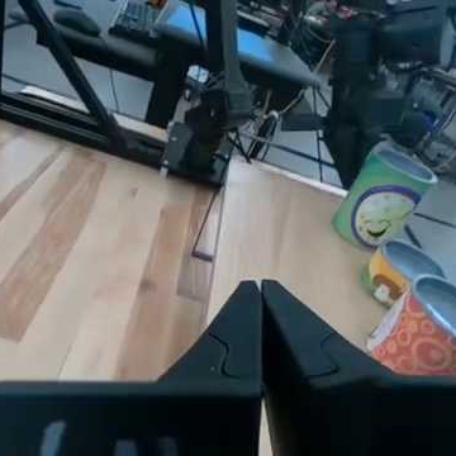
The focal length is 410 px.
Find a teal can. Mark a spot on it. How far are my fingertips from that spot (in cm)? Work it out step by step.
Where the fingertips would meet: at (256, 302), depth ~ 10.9 cm
Teal can: at (393, 183), depth ~ 37.3 cm
Ahead = object depth - fingertip depth = 37.3 - 10.9 = 26.4 cm
Right of the fingertips ~ 15.0 cm
Down from the fingertips ~ -6.3 cm
Total distance = sqrt(ahead**2 + right**2 + down**2) = sqrt(26.4**2 + 15.0**2 + (-6.3)**2) = 31.0 cm
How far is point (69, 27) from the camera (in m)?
1.003
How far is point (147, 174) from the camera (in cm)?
69.6
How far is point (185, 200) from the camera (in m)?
0.663
